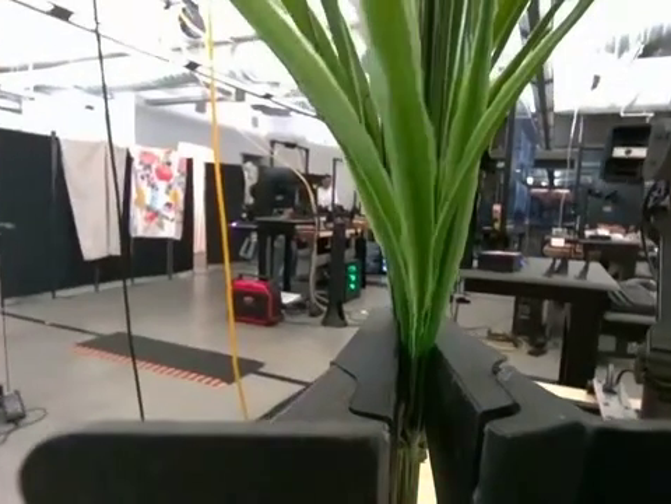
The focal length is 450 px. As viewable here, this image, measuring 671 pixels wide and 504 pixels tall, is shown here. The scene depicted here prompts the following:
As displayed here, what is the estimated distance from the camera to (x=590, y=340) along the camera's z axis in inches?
48.23

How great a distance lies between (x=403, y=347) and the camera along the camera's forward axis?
91 millimetres

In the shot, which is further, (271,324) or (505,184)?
(271,324)

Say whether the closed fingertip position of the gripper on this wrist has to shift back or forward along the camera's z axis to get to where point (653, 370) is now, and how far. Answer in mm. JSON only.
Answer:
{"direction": "forward", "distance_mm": 524}

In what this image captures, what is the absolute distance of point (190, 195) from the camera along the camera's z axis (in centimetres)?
621.9

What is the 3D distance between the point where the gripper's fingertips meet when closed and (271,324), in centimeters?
421.3

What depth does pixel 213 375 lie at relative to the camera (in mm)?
3032

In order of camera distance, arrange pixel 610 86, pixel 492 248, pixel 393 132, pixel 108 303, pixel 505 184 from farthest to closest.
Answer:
pixel 108 303
pixel 610 86
pixel 492 248
pixel 505 184
pixel 393 132

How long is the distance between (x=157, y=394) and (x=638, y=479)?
118.37 inches

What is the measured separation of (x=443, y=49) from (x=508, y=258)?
1.378m

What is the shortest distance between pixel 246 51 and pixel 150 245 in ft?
8.709

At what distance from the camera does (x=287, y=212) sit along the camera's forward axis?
4.664 metres

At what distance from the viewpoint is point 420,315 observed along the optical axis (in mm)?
90

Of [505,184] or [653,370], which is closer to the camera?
[653,370]

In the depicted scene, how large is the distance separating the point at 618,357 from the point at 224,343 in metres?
3.034

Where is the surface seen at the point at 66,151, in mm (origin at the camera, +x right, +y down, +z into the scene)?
(-2814, -1048, 4908)

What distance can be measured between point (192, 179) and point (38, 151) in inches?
73.48

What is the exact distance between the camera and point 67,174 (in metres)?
4.926

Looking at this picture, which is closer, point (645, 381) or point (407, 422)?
point (407, 422)

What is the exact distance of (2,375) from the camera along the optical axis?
2.797 metres

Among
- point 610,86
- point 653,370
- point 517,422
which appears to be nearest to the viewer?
point 517,422

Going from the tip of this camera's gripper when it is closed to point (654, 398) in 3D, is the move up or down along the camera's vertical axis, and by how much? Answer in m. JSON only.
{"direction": "down", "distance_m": 0.200}

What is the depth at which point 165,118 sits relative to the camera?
5.903 meters

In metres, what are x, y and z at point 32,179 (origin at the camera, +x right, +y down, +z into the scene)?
(-2.979, -0.710, 4.632)

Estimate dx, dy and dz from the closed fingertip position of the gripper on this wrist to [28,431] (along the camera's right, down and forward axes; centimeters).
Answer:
(-149.5, 84.9, 214.6)

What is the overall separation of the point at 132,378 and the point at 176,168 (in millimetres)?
3811

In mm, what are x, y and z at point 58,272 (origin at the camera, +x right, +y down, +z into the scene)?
(-2901, 214, 4902)
